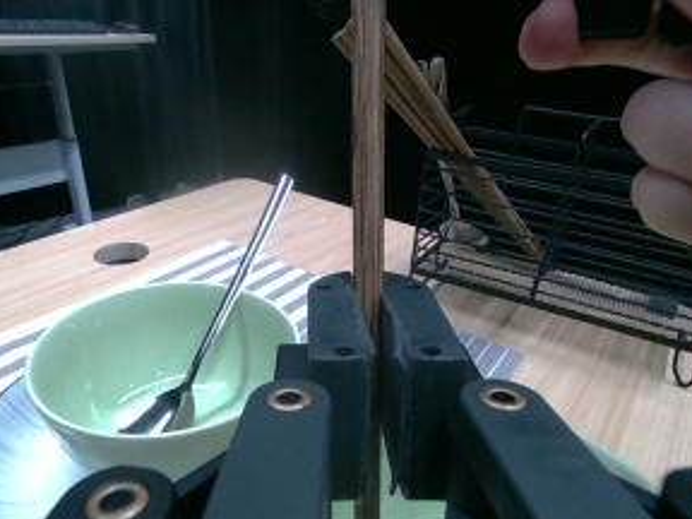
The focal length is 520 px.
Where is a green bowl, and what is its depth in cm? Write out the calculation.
Position in the image: (111, 354)
Opposite edges: (60, 439), (268, 301)
Apparent size = sqrt((268 - 60)^2 + (439 - 301)^2) = 250 px
Actual size: about 12.1 cm
Distance from the camera = focal length * actual size / apparent size = 520 * 12.1 / 250 = 25.2 cm
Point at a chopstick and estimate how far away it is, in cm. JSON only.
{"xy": [412, 99], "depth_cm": 34.5}
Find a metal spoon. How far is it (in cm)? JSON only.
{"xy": [169, 414], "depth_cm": 25.5}
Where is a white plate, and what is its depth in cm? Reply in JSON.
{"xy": [20, 474], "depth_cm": 24.9}
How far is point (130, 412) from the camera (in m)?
0.273
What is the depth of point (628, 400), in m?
0.337
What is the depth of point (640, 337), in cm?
37.6
